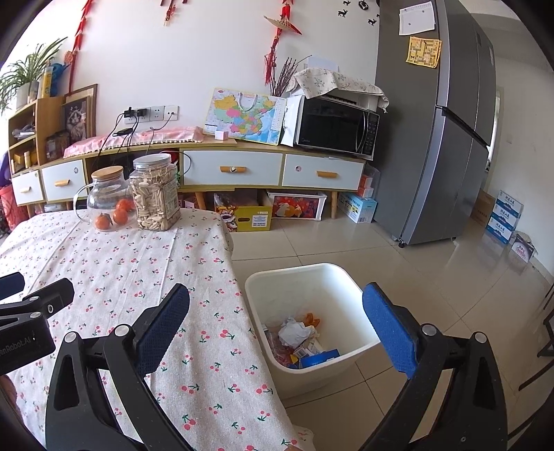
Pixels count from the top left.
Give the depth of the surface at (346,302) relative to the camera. 0.435 m
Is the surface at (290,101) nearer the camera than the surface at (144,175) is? No
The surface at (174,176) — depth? 0.413 m
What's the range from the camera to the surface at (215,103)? 1.004 m
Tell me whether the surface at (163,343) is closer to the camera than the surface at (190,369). Yes
